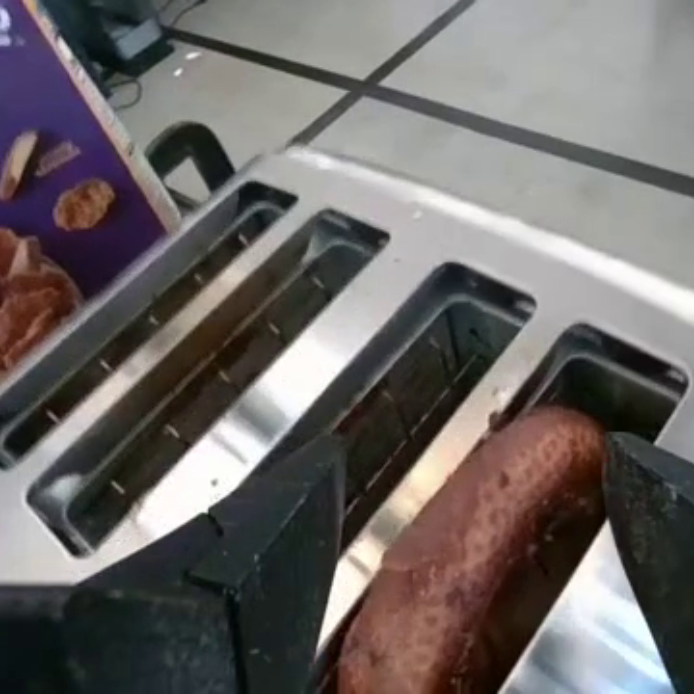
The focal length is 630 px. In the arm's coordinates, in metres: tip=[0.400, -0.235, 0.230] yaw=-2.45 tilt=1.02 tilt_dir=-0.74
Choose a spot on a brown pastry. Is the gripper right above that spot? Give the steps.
Brown pastry: pixel (486, 521)
Spot straight below the gripper: (495, 529)
Gap right in the picture ~ -0.002 m
Gap up in the picture ~ 0.003 m
Picture right, in the arm's axes = (cos(yaw), sin(yaw)) = (cos(-2.45), sin(-2.45)) = (-0.770, -0.638)
Picture up, in the arm's axes = (-sin(yaw), cos(yaw)) = (0.638, -0.770)
Move = gap right * picture right + gap up * picture up = -0.002 * (-0.770, -0.638) + 0.003 * (0.638, -0.770) = (0.003, -0.001) m
Goal = tip + move = (0.400, -0.235) + (0.003, -0.001) = (0.403, -0.236) m
Distance to move = sqrt(0.003**2 + (-0.001)**2) = 0.003 m
Lined up (within 0.02 m)? 0.003 < 0.02, so yes
